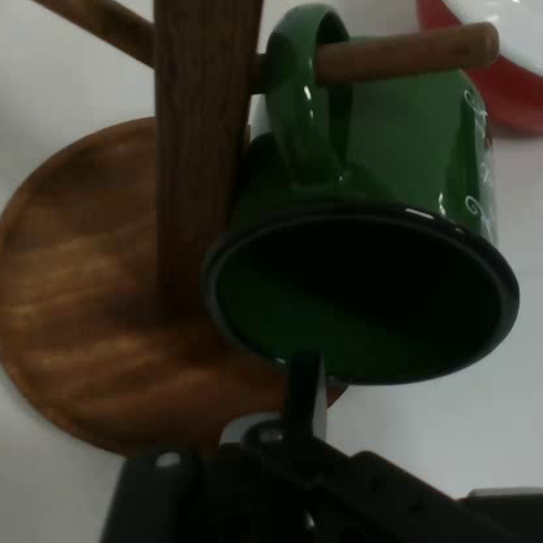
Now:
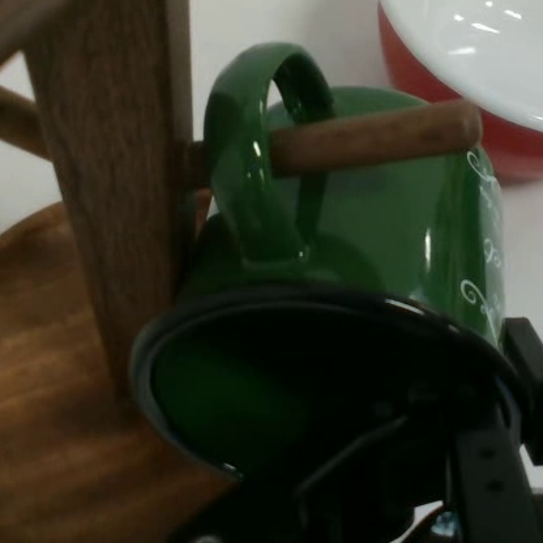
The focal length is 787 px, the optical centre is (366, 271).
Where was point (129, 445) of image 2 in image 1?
[171, 342]
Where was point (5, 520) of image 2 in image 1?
[61, 396]
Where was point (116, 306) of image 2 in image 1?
[180, 203]
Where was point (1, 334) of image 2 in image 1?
[58, 238]
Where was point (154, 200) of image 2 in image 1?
[233, 100]
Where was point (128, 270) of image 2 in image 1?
[198, 168]
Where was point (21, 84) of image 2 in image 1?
hidden
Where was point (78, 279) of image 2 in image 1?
[127, 196]
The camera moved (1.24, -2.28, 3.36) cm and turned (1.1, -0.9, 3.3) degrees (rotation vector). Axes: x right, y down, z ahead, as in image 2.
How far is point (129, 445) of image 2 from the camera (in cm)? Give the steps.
Same point in image 1: (171, 342)
Lens distortion: small
With the camera's turn undone = (171, 342) rotated by (-1.1, 0.9, -3.3) degrees = (189, 368)
Disparity in y = 368 − 445 = -77 px
Pixels from centre = 368 − 271 = 97 px
Depth = (focal length × move down − pixels from centre × move ahead) / disparity = (787 × (-2.28) − 97 × 3.36) / (-77) = (-1794.36 − 325.92) / (-77) = -2120.28 / (-77) = 27.5 cm
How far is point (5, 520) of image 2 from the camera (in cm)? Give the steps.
Same point in image 1: (61, 396)
Lens distortion: small
With the camera's turn undone = (61, 396) rotated by (-1.1, 0.9, -3.3) degrees = (82, 428)
Disparity in y = 428 − 520 = -92 px
Pixels from centre = 428 − 271 = 157 px
Depth = (focal length × move down − pixels from centre × move ahead) / disparity = (787 × (-2.28) − 157 × 3.36) / (-92) = (-1794.36 − 527.52) / (-92) = -2321.88 / (-92) = 25.2 cm
